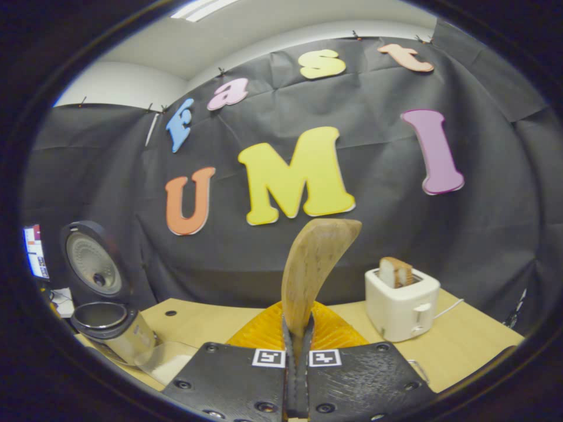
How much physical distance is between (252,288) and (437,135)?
840mm

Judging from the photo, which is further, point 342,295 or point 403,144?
point 342,295

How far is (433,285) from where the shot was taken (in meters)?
0.268

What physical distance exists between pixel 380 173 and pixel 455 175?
0.240 metres

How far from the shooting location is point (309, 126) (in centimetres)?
58.2

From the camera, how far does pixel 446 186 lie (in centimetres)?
38.4

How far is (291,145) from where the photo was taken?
1.963 ft

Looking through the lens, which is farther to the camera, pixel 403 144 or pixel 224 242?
pixel 224 242

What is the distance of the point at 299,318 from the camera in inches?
3.56

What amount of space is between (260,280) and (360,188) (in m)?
0.463

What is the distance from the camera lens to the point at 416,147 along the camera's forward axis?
423mm

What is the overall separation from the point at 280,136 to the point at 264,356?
0.665 metres

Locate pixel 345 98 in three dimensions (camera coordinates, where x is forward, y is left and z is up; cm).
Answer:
(54.4, -21.3, 45.7)

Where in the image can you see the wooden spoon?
[310, 269]

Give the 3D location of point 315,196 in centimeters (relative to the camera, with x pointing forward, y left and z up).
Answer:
(55.2, -9.9, 4.9)

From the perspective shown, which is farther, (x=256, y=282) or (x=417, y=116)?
(x=256, y=282)

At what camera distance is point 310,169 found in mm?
563

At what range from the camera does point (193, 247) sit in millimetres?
722
